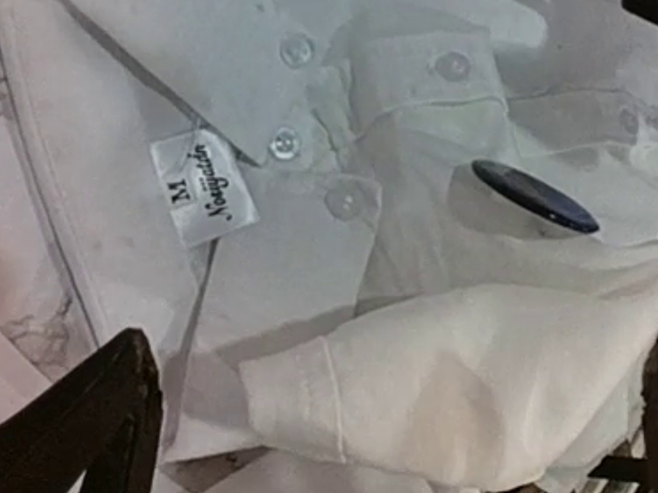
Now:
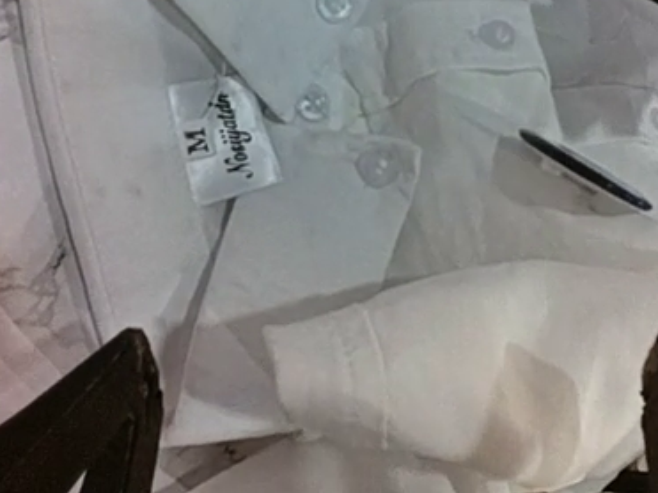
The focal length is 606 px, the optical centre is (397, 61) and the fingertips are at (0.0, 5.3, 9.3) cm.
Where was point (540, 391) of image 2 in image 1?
[483, 408]
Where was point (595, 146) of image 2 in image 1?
[565, 153]
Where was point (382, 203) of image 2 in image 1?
[350, 234]
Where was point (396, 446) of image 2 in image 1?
[353, 460]
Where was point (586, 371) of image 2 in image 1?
[527, 389]
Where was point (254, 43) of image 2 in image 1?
[223, 97]
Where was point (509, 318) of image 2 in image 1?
[457, 342]
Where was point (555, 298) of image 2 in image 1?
[501, 322]
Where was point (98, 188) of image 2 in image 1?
[95, 242]
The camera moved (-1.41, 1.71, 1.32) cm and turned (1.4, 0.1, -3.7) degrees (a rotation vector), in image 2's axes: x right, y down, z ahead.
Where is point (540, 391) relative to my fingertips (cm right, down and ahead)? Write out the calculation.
Same point in image 1: (483, 408)
Lens distortion: too large to triangulate
Depth ≈ 10.4 cm
Right of the camera ≈ 2.8 cm
Down from the camera ≈ 6.4 cm
Offset = (right, down, depth) - fingertips = (2.8, 6.4, 10.4) - (0.0, 5.3, 9.3) = (2.8, 1.1, 1.1) cm
Between the fingers? maybe
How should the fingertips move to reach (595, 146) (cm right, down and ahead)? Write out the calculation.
Same point in image 1: (565, 153)
Lens distortion: too large to triangulate
Depth ≈ 26.5 cm
Right of the camera ≈ 9.0 cm
Down from the camera ≈ 3.9 cm
Offset = (right, down, depth) - fingertips = (9.0, 3.9, 26.5) - (0.0, 5.3, 9.3) = (9.0, -1.4, 17.2) cm
Between the fingers? no
